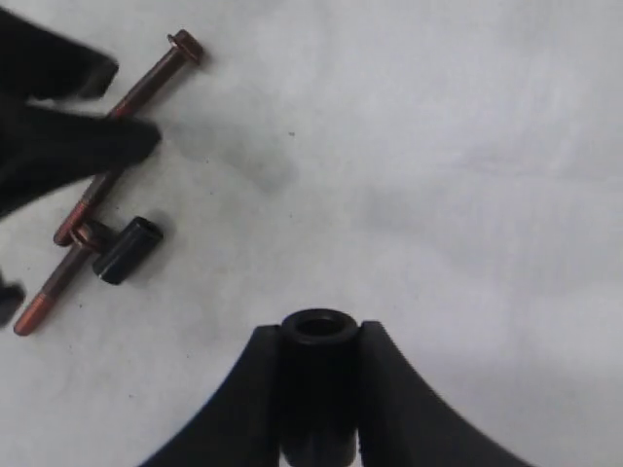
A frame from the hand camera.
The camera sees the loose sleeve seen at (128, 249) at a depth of 24 centimeters.
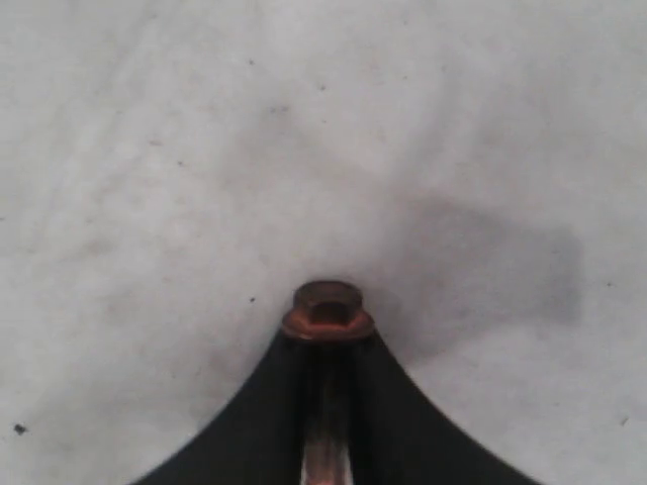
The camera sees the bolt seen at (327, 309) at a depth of 11 centimeters.
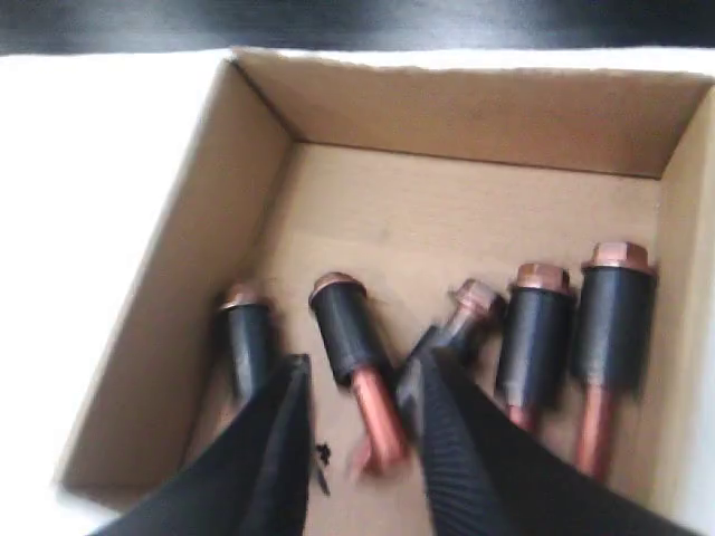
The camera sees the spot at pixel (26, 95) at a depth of 31 centimeters.
